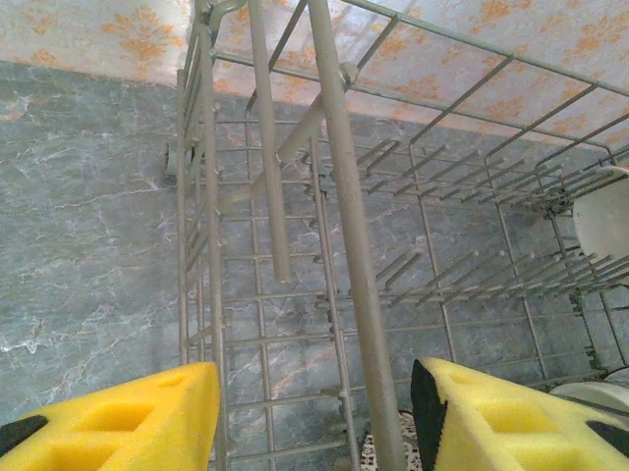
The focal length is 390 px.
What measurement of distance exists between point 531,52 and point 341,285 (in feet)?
1.057

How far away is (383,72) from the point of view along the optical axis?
0.398 m

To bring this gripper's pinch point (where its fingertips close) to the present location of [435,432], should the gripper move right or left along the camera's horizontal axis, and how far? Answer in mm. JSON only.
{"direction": "right", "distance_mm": 24}

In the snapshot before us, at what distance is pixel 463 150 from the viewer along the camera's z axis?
495mm

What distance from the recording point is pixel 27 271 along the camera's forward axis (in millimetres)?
252

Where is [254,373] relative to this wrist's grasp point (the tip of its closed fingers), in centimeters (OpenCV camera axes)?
(-4.3, 6.8, 19.6)

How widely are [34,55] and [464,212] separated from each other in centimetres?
44.1

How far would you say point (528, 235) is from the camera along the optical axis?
48.8cm

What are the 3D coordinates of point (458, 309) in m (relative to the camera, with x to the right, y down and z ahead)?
(0.153, 0.075, 0.396)

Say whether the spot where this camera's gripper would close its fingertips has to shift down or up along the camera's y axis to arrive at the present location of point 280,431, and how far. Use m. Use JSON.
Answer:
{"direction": "down", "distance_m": 0.109}

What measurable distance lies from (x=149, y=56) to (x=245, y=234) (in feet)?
0.571

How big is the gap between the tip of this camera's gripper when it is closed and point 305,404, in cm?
22.5

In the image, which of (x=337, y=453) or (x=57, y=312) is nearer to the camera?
(x=57, y=312)

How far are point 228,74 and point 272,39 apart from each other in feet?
0.177

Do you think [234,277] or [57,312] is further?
[234,277]

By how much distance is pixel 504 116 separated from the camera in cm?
51.3

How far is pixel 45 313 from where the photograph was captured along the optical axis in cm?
24.8

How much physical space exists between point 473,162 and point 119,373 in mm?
450

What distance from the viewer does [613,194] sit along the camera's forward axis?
0.393m

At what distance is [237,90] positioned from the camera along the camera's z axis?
1.230 feet

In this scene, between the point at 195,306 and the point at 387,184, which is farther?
the point at 387,184

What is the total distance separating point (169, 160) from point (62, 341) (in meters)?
0.151

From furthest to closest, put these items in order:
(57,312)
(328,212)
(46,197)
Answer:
1. (328,212)
2. (46,197)
3. (57,312)

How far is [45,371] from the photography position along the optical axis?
238 millimetres

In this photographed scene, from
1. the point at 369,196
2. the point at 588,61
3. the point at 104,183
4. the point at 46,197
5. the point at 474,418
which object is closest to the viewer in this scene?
the point at 474,418

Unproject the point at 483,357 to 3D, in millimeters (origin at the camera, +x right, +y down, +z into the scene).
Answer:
(175, 122, 387)

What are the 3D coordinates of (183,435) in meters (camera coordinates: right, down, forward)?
(-0.024, 0.038, 0.072)
